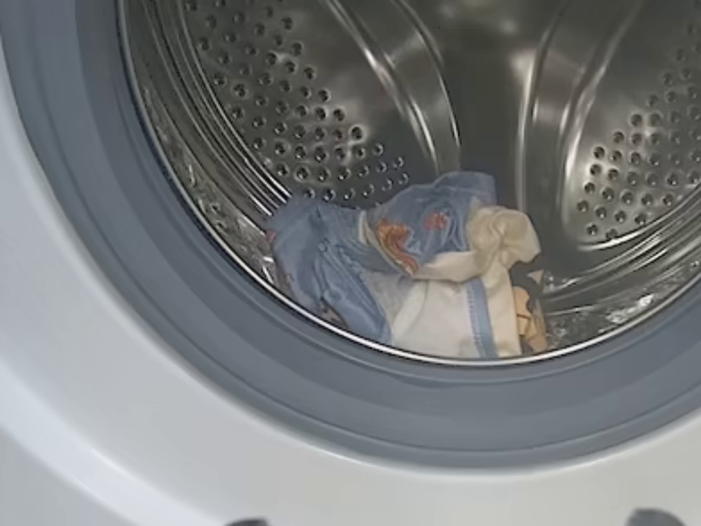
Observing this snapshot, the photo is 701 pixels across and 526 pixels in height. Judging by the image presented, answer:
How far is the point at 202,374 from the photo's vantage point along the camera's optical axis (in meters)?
0.376

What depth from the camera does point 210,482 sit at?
1.309 feet

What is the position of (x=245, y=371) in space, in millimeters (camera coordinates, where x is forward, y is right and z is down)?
(376, -43, 47)

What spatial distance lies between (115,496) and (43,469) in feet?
0.104

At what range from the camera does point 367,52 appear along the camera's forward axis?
0.625m

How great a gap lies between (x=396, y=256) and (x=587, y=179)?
22.3 centimetres

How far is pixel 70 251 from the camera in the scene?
35.9 centimetres

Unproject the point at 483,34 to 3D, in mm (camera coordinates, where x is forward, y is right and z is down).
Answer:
(636, 96, -159)

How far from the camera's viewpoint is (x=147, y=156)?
0.365 metres

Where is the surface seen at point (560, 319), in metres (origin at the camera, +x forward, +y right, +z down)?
(0.457, 0.113, 0.031)

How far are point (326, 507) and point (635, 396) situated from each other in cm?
15.0

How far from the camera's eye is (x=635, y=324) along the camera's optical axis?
1.240 feet

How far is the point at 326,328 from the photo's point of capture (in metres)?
0.443

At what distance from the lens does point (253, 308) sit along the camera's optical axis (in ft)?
1.300

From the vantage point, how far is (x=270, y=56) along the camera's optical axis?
607mm
